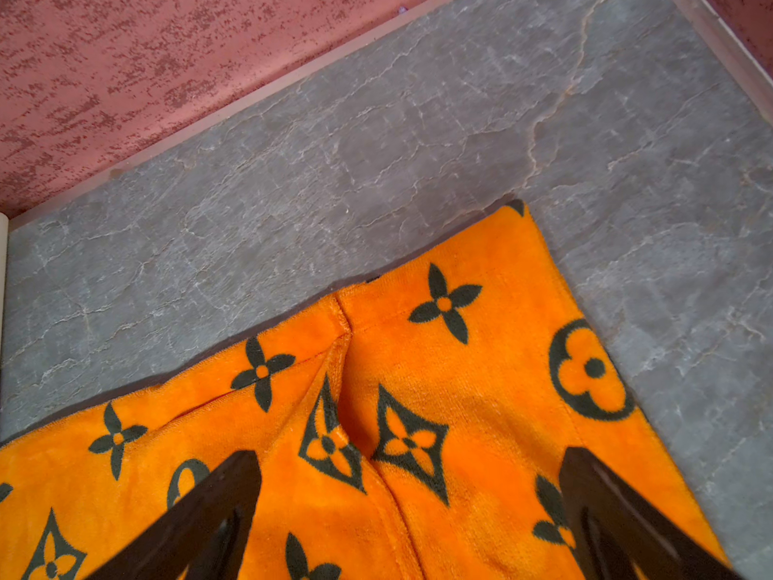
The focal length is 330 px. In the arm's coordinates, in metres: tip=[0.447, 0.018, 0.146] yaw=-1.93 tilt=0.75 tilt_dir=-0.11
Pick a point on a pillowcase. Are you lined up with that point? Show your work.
Pillowcase: at (448, 382)
Spot straight below the gripper: (451, 420)
Error right in the image ~ -0.001 m
Error up in the image ~ 0.023 m
Image right, in the arm's axes = (cos(yaw), sin(yaw)) = (cos(-1.93), sin(-1.93)) = (-0.352, -0.936)
Image up, in the arm's axes = (-sin(yaw), cos(yaw)) = (0.936, -0.352)
Move = error right * image right + error up * image up = -0.001 * (-0.352, -0.936) + 0.023 * (0.936, -0.352) = (0.022, -0.007) m
Target = tip + move = (0.447, 0.018) + (0.022, -0.007) = (0.469, 0.011) m
Length of the move = sqrt(0.022**2 + (-0.007)**2) = 0.023 m
Lined up (within 0.02 m)? 0.023 >= 0.02, so no
